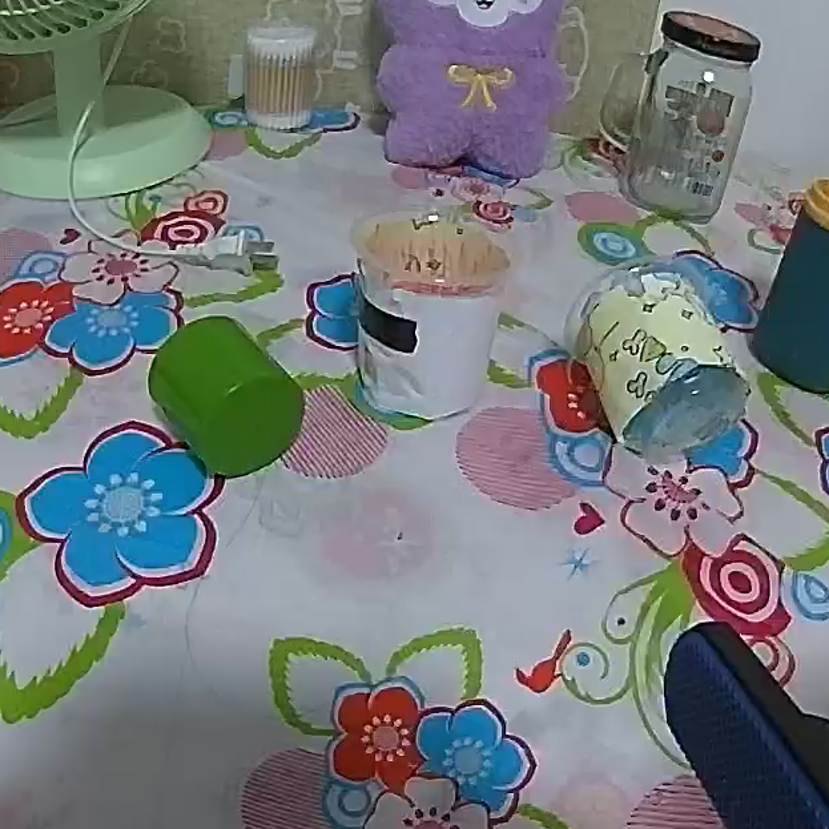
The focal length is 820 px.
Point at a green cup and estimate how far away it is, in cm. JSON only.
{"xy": [226, 394], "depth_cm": 31.2}
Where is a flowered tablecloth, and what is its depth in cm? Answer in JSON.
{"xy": [180, 651], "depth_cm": 27.6}
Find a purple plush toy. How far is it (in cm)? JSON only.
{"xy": [479, 25], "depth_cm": 51.6}
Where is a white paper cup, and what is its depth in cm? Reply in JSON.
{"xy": [426, 318], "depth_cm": 34.2}
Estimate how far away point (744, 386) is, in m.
0.33
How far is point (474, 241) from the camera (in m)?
0.38
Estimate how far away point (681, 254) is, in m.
0.51
